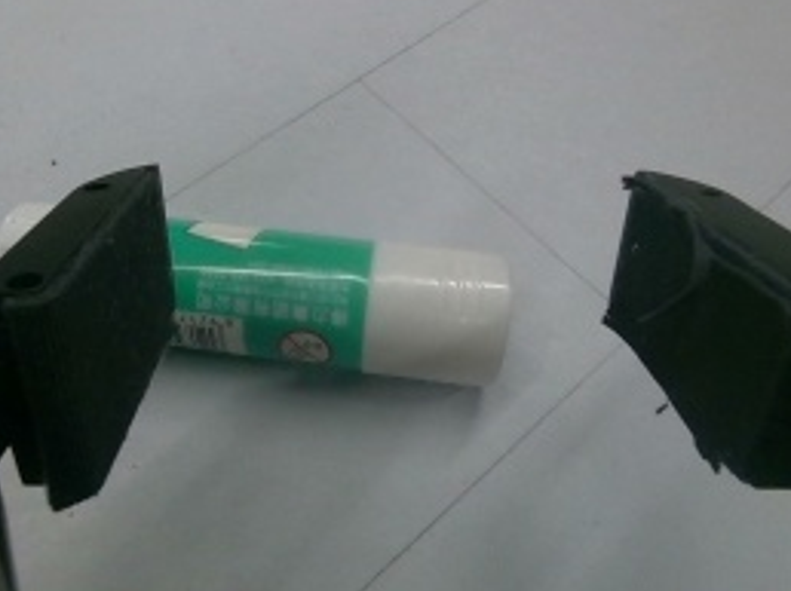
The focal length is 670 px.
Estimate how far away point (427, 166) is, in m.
0.164
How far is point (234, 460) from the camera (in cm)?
13.0
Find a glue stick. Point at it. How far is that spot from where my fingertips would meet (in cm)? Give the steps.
Where the fingertips would meet: pixel (379, 247), depth ≈ 10.8 cm
Glue stick: pixel (344, 310), depth ≈ 12.0 cm
Forward = object depth − fingertip depth = 12.0 − 10.8 = 1.2 cm
Right of the fingertips ≈ -0.6 cm
Down from the fingertips ≈ 1.1 cm
Distance = √(forward² + right² + down²) = √(1.2² + (-0.6)² + 1.1²) = 1.7 cm
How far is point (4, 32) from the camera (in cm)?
18.3
